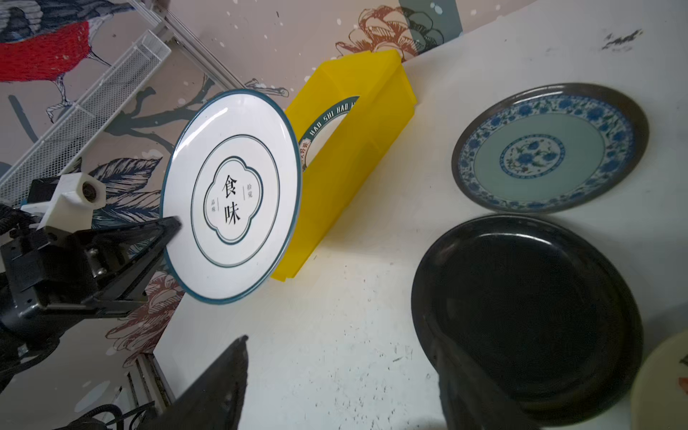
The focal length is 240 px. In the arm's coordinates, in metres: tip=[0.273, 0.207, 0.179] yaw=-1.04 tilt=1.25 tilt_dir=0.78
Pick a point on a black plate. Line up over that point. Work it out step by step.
Black plate: at (528, 309)
Where the gripper would land: (466, 393)
Error right in the picture ~ 0.066 m
Error up in the picture ~ 0.049 m
Picture right, in the arm's axes = (cos(yaw), sin(yaw)) = (cos(-1.04), sin(-1.04)) = (0.506, -0.862)
Picture up, in the arm's axes = (-sin(yaw), cos(yaw)) = (0.862, 0.506)
Move = error right * picture right + error up * picture up = 0.066 * (0.506, -0.862) + 0.049 * (0.862, 0.506) = (0.076, -0.032) m
New position = tip + move = (0.273, 0.207) + (0.076, -0.032) = (0.349, 0.175) m
Distance to move = sqrt(0.076**2 + (-0.032)**2) = 0.082 m
Lined up already (within 0.02 m)? 0.082 >= 0.02, so no
